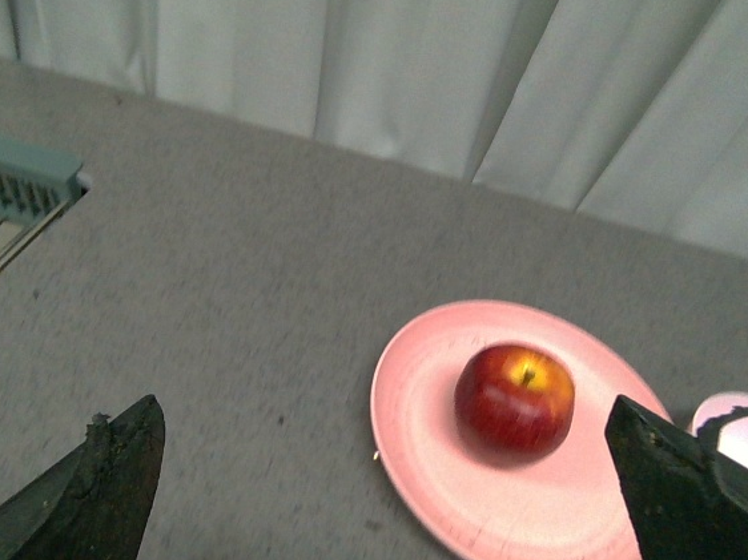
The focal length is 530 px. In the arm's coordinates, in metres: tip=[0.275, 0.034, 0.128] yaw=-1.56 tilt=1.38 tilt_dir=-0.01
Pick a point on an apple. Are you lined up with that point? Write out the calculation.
Apple: pixel (513, 397)
Spot straight below the gripper: below the image
Gap right in the image ≈ 0.121 m
Gap up in the image ≈ 0.149 m
Image right, in the arm's axes = (cos(yaw), sin(yaw)) = (cos(-1.56), sin(-1.56)) = (0.011, -1.000)
Image up, in the arm's axes = (-sin(yaw), cos(yaw)) = (1.000, 0.011)
Move = gap right · image right + gap up · image up = 0.121 · (0.011, -1.000) + 0.149 · (1.000, 0.011) = (0.150, -0.119) m
New position = tip + move = (0.275, 0.034) + (0.150, -0.119) = (0.425, -0.085) m
Length of the move = √(0.150² + (-0.119)²) = 0.191 m
Lined up (within 0.02 m)? 0.191 ≥ 0.02, so no
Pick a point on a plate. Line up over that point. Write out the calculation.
Plate: pixel (542, 526)
Spot straight below the gripper: below the image
Gap right in the image ≈ 0.158 m
Gap up in the image ≈ 0.106 m
Image right, in the arm's axes = (cos(yaw), sin(yaw)) = (cos(-1.56), sin(-1.56)) = (0.011, -1.000)
Image up, in the arm's axes = (-sin(yaw), cos(yaw)) = (1.000, 0.011)
Move = gap right · image right + gap up · image up = 0.158 · (0.011, -1.000) + 0.106 · (1.000, 0.011) = (0.108, -0.157) m
New position = tip + move = (0.275, 0.034) + (0.108, -0.157) = (0.383, -0.123) m
Length of the move = √(0.108² + (-0.157)²) = 0.191 m
Lined up to begin with (within 0.02 m)? 0.191 ≥ 0.02, so no
